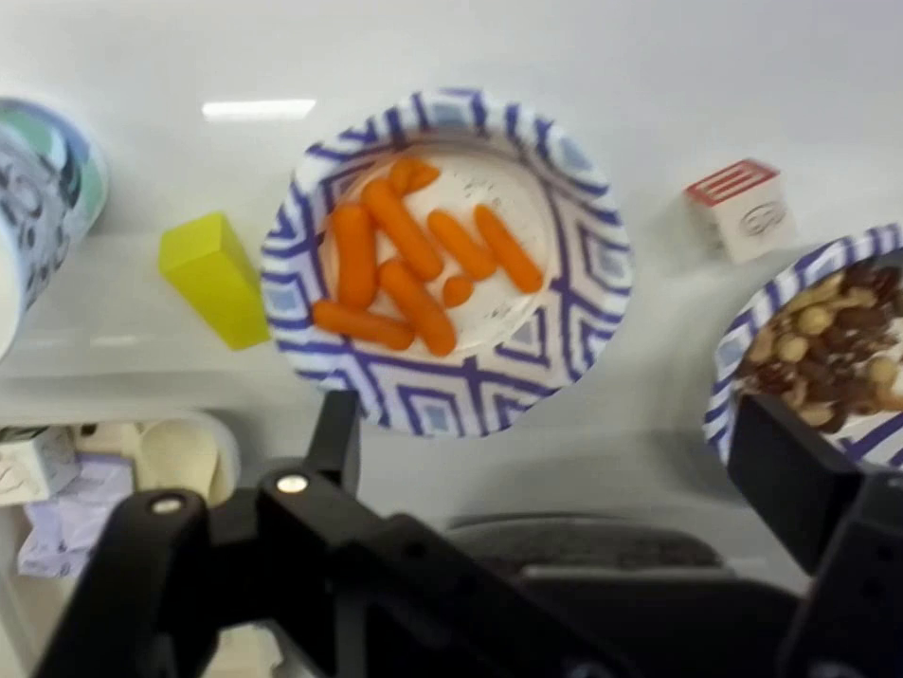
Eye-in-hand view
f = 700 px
- Is the dark-and-white patterned bowl at pixel (511, 162)'s width under 9.1 inches?
- yes
